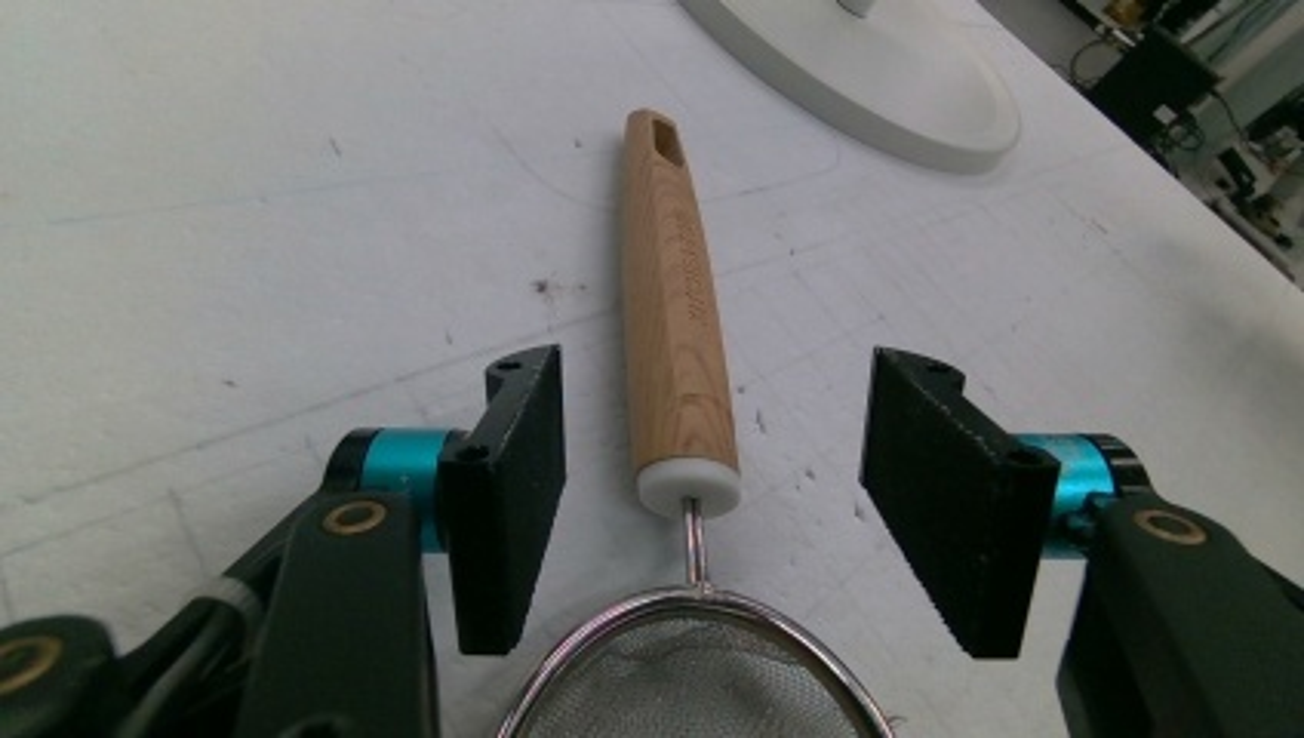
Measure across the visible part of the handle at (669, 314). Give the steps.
Physical size ≈ 1.9 cm
Edges: (626, 319), (715, 309)
Apparent size = √((715 - 626)² + (319 - 309)²) = 90 px
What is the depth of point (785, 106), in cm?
26.1
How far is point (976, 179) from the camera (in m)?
0.302
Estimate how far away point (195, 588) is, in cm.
9.4
